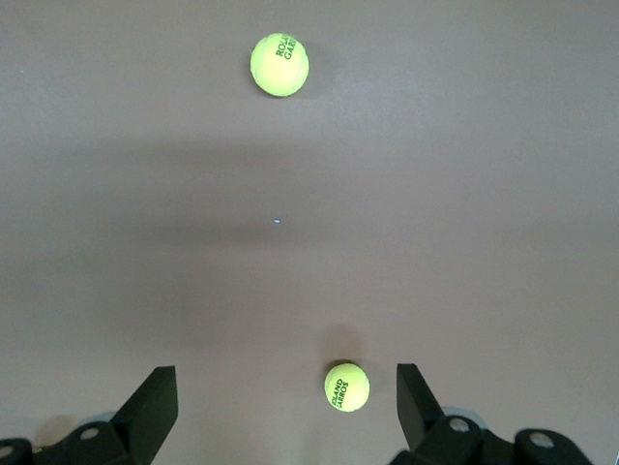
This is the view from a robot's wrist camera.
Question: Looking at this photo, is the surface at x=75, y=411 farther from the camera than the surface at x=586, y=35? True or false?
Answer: True.

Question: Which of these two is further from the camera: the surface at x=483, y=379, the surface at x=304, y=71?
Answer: The surface at x=483, y=379.

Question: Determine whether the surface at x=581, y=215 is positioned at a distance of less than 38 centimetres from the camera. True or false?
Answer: False.

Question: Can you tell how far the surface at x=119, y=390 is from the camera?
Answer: About 59.7 centimetres.

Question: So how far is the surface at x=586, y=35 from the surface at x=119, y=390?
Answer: About 84.0 centimetres.

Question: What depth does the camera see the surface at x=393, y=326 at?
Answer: About 58.3 centimetres.

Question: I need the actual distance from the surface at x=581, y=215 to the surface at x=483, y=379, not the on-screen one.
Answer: About 30.0 centimetres.

